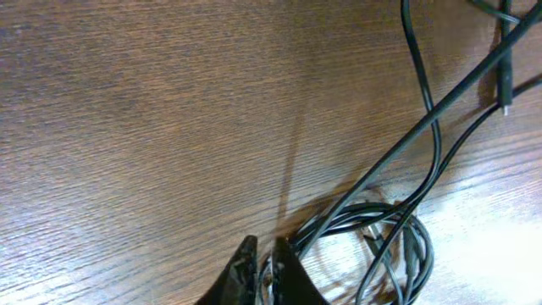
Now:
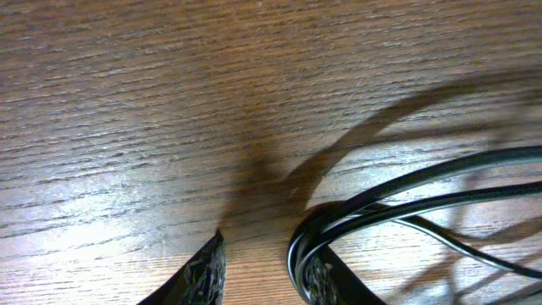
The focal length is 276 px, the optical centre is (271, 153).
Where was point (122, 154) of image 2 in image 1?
[126, 243]
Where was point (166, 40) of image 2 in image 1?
[149, 185]
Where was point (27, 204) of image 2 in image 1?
[64, 285]
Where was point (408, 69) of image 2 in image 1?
[267, 177]
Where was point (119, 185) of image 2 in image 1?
[124, 260]
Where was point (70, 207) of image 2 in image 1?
[92, 280]
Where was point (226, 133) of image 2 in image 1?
[183, 221]
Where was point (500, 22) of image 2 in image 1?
[301, 153]
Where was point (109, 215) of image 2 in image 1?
[117, 280]
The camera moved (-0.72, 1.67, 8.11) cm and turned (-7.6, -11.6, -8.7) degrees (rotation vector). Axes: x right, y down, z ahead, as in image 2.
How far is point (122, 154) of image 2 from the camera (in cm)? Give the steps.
In image 1: (126, 243)
Lens distortion: small
Without the rotation = (126, 243) rotated by (7.6, 11.6, 8.7) degrees = (186, 182)
Parallax in x = 186 - 122 = 64 px
Pixels from centre = 186 - 271 = -85 px
Depth = (focal length · move right - pixels from centre · move ahead) / parallax = (276 · (-0.72) - (-85) · 8.11) / 64 = (-198.72 - (-689.35)) / 64 = 490.63 / 64 = 7.7 cm
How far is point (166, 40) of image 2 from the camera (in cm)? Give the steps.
In image 1: (149, 185)
Lens distortion: small
Without the rotation = (149, 185) rotated by (7.6, 11.6, 8.7) degrees = (211, 134)
Parallax in y = 134 - 40 = 94 px
Pixels from centre = 134 - 153 = -19 px
Depth = (focal length · move down - pixels from centre · move ahead) / parallax = (276 · 1.67 - (-19) · 8.11) / 94 = (460.92 - (-154.09)) / 94 = 615.01 / 94 = 6.5 cm
